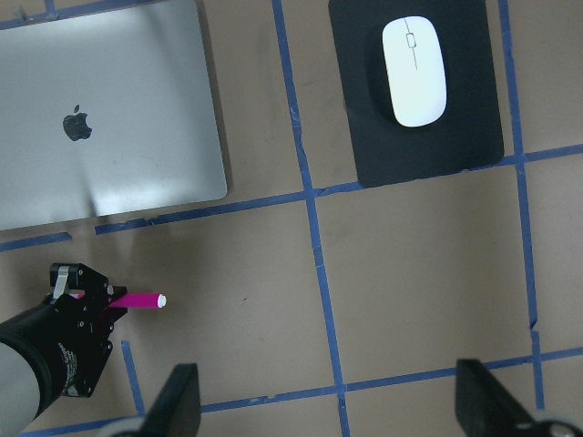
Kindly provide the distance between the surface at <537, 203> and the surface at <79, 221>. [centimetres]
about 51.7 cm
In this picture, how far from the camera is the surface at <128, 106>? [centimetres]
about 45.3 cm
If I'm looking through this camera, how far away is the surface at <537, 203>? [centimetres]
about 47.6 cm
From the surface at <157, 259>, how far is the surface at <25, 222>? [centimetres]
about 15.0 cm
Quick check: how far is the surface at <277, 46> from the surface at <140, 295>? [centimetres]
about 30.3 cm
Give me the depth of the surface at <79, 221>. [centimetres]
about 47.6 cm
